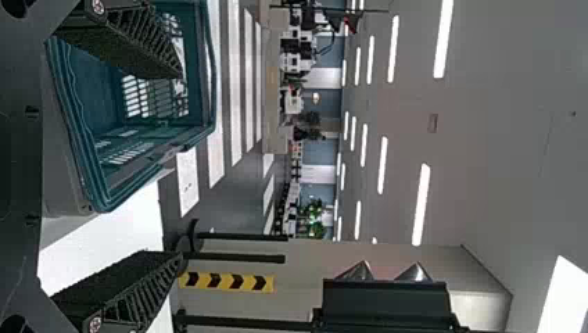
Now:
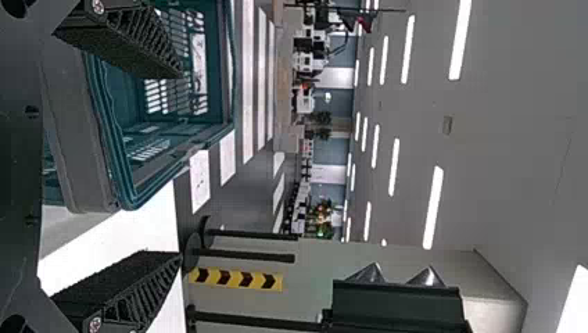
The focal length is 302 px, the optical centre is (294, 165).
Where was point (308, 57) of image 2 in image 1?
[295, 58]
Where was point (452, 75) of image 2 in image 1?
[437, 73]
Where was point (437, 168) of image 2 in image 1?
[424, 166]
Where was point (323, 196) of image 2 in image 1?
[314, 196]
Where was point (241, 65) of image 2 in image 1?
[228, 67]
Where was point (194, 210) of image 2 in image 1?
[183, 213]
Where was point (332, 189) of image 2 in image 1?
[322, 189]
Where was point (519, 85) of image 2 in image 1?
[500, 83]
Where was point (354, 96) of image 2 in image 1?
[342, 96]
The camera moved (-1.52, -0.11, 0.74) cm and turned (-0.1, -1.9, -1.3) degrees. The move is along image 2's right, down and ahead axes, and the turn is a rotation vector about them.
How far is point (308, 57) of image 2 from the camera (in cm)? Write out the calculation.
Same point in image 1: (295, 58)
Lens distortion: small
With the camera's turn undone = (295, 58) rotated by (0.1, 1.9, 1.3) degrees = (307, 57)
Disparity in x = 307 - 308 = -1 px, too small to triangulate
Estimated depth ~ 859.3 cm
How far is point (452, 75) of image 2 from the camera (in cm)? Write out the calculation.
Same point in image 1: (437, 73)
Lens distortion: small
With the camera's turn undone = (437, 73) rotated by (0.1, 1.9, 1.3) degrees = (452, 74)
Disparity in y = 74 - 75 = -1 px, too small to triangulate
Estimated depth ~ 377.7 cm
